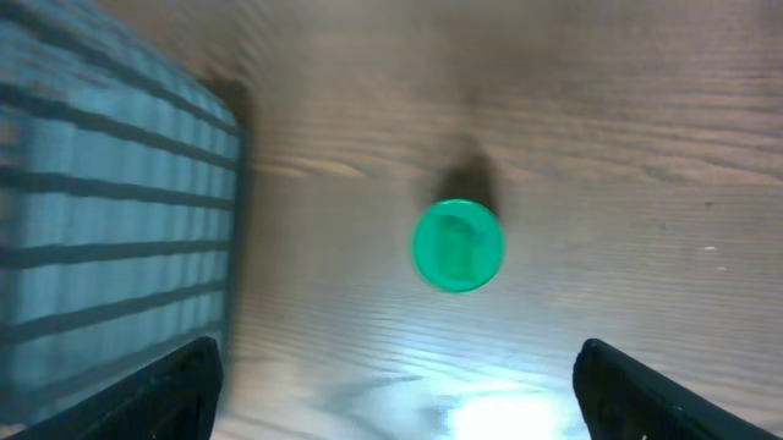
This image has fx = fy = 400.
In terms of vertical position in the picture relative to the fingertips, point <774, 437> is further down.
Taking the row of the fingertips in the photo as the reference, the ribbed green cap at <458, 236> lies above it.
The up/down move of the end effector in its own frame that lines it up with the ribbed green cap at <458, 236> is 0.06 metres down.
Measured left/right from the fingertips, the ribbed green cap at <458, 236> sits 0.04 metres right.
